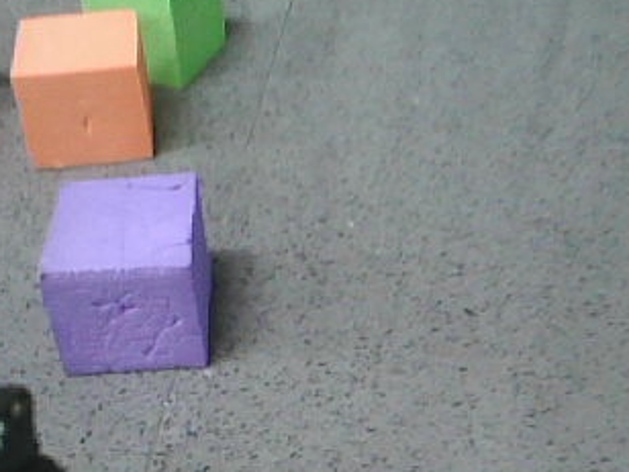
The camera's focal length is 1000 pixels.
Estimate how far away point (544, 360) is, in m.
0.431
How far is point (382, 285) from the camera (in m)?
0.467
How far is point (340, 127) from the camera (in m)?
0.566
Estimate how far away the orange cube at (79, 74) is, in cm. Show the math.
Actual size ≈ 7.9 cm
Edge pixels: (74, 15), (87, 164)
Size in pixels = √((87 − 74)² + (164 − 15)²) = 150 px
Distance from the camera = focal length × actual size / size in pixels = 1000 × 7.9 / 150 = 52.7 cm
